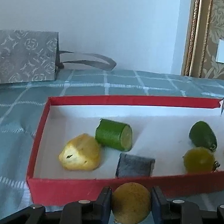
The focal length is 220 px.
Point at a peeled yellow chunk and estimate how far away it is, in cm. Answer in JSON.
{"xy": [79, 152], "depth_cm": 21.3}
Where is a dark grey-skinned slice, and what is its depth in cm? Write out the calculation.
Position in the image: (135, 165)
Edges: (118, 164), (152, 171)
Apparent size = sqrt((152 - 118)^2 + (171 - 164)^2) = 35 px
Real size: about 3.1 cm
Distance = focal length * real size / apparent size = 220 * 3.1 / 35 = 19.5 cm
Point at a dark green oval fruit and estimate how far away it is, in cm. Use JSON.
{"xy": [202, 136], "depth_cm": 28.2}
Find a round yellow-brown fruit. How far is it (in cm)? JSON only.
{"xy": [131, 203], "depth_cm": 13.2}
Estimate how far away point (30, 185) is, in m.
0.164
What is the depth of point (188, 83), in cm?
60.1
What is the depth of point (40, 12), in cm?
63.1
